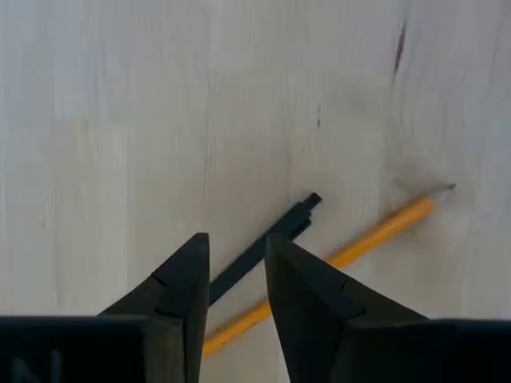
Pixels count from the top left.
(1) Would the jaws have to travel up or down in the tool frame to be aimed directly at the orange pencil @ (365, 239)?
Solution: down
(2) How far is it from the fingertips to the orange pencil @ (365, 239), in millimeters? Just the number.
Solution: 105
